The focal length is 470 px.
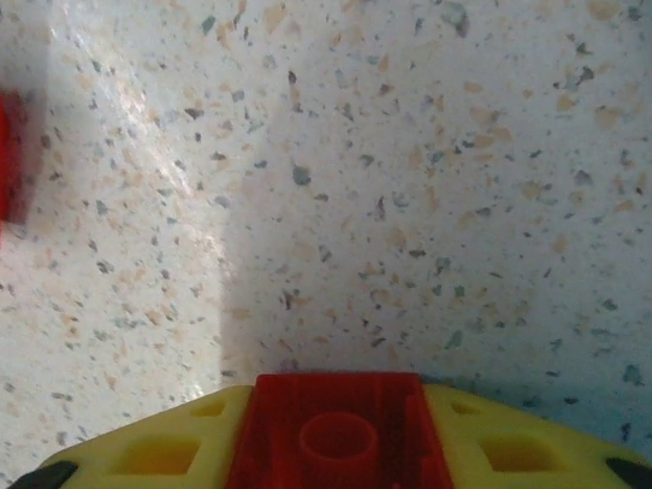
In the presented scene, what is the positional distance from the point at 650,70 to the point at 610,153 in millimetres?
14

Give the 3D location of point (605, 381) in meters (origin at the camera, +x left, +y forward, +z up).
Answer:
(-0.052, 0.087, -0.025)

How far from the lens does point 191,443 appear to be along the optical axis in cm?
7.1

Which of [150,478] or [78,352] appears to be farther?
[78,352]

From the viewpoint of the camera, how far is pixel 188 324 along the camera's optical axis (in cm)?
9.8

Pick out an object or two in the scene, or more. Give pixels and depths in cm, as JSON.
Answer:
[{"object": "red lego brick", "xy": [338, 435], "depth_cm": 8.3}]

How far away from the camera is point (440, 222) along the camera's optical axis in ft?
0.28

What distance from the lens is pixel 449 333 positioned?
0.09 meters

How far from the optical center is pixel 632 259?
3.16 inches

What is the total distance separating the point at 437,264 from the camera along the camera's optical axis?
0.283 feet

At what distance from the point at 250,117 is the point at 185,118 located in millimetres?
13

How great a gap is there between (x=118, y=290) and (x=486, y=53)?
0.08 meters

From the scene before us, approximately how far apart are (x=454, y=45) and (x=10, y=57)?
83 mm

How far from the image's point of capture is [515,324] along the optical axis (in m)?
0.09

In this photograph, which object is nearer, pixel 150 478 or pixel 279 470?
pixel 150 478

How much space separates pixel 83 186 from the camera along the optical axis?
9.4cm

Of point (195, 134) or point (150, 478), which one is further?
point (195, 134)

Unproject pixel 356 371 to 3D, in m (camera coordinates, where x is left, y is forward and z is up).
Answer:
(-0.006, 0.095, -0.025)
